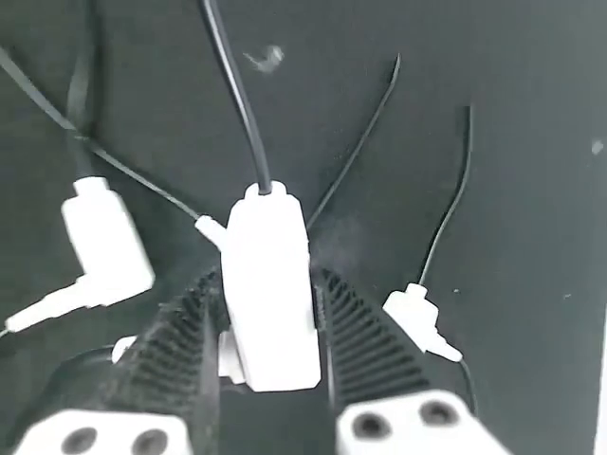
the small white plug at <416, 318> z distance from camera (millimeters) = 269
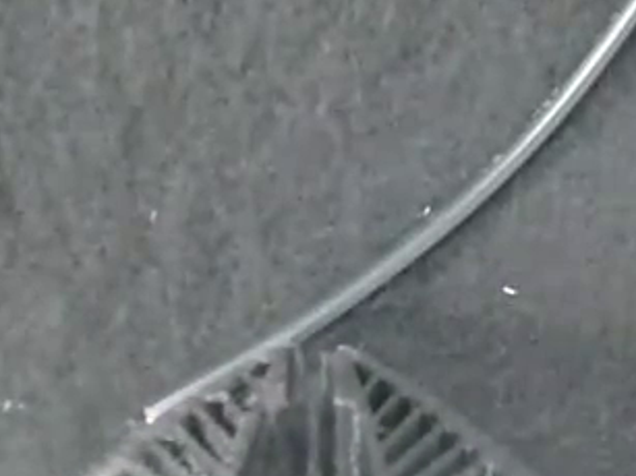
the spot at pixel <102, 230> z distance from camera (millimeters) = 143
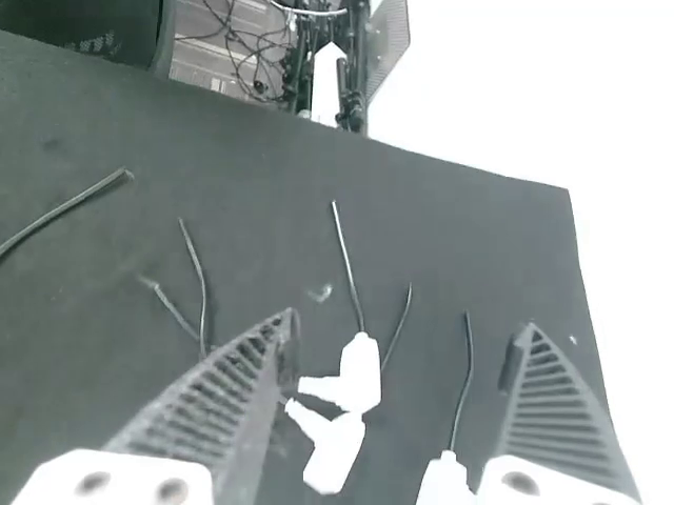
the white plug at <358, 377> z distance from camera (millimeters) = 351
